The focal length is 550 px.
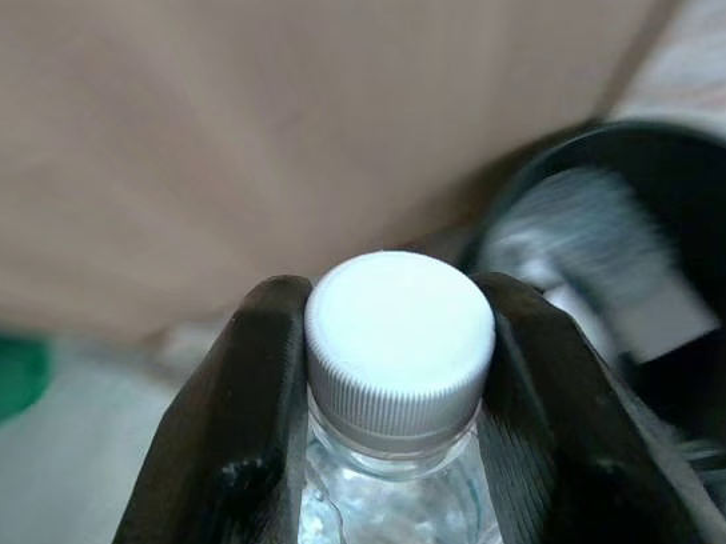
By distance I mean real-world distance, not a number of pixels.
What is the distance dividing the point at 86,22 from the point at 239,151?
0.512 feet

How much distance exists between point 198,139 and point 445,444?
315mm

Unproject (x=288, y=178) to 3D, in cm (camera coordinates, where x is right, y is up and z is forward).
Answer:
(-6.1, 7.9, 44.7)

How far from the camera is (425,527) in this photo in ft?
0.355

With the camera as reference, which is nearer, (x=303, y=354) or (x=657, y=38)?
(x=303, y=354)

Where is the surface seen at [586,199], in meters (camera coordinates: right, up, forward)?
(0.209, 0.069, 0.513)

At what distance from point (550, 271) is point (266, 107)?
0.950 ft

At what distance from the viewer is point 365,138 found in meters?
0.426

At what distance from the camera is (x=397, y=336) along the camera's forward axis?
79 mm

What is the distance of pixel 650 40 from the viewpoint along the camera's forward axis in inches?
16.16

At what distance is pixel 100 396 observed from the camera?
2.726 ft

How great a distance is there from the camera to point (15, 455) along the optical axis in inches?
33.05

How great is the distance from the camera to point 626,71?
17.62 inches

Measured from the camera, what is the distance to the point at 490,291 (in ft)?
0.284

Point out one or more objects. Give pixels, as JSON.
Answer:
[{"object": "clear white-capped bottle", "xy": [397, 376]}]

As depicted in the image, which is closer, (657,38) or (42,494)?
(657,38)

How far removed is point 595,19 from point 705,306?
13.41 inches

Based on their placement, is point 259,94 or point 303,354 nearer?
point 303,354
